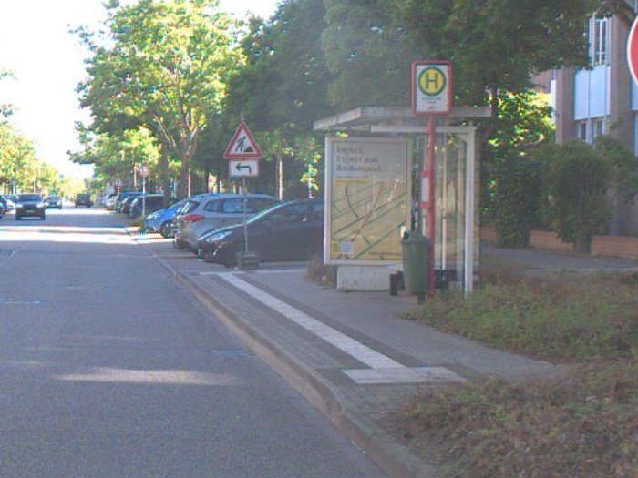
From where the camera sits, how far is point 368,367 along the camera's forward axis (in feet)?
41.8

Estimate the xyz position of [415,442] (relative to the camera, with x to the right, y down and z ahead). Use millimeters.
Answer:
(578, 1195, 9264)

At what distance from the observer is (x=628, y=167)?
41.2 meters

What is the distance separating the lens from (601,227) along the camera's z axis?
3668cm

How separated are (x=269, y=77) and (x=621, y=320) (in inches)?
1186

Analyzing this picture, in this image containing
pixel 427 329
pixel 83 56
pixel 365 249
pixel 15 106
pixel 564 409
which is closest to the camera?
pixel 564 409

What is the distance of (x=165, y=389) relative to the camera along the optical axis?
12435mm

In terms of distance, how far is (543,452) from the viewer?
7649 mm

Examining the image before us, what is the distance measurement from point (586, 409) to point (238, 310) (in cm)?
1121

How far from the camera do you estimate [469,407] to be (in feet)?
30.3

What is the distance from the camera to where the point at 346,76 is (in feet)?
117

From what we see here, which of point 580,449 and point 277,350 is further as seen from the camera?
point 277,350

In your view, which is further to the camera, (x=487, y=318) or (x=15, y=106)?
(x=15, y=106)

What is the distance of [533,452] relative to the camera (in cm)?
761

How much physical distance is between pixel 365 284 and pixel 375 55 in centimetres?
1370

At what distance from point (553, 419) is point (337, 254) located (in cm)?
1507

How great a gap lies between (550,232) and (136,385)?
29.3m

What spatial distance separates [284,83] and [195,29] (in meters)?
25.1

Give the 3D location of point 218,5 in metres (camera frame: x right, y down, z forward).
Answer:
(-4.89, -10.82, 71.46)

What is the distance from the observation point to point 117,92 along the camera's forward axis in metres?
71.6

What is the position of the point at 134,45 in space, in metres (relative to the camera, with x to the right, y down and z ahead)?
(-9.03, -9.12, 71.91)

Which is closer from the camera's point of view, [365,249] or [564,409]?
[564,409]

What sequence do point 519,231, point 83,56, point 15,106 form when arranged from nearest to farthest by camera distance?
point 519,231 → point 83,56 → point 15,106
